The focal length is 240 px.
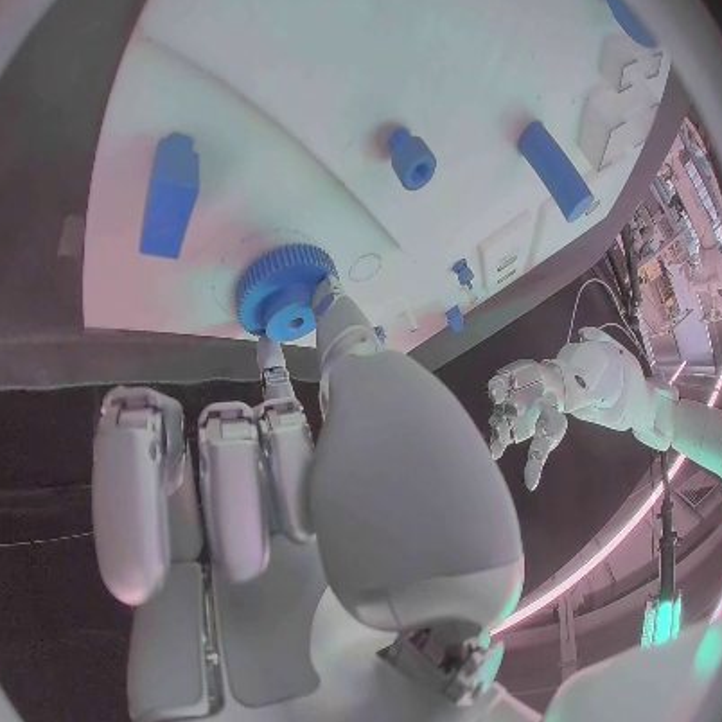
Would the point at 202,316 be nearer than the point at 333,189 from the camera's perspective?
No

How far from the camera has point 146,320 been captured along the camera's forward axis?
101 mm

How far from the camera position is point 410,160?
0.06 metres

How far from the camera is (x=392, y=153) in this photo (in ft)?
0.22

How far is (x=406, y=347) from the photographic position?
376 mm

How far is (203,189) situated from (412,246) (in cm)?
10.5

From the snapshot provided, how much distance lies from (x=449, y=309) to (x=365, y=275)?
0.18m

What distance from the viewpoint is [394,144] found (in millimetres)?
67

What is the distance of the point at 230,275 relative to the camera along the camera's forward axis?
10.8 cm

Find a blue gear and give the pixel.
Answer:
(286,290)

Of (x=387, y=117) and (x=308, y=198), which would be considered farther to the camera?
(x=308, y=198)

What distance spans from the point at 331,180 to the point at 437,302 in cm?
20.5

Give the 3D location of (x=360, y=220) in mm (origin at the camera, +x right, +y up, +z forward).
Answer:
(0, 57, 116)

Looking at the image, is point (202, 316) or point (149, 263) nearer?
point (149, 263)

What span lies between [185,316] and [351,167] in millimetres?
110

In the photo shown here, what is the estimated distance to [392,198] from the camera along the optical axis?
0.306 feet

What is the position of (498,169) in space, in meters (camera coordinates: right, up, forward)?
(0.069, 0.076, 0.097)

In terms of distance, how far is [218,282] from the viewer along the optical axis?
0.11 meters
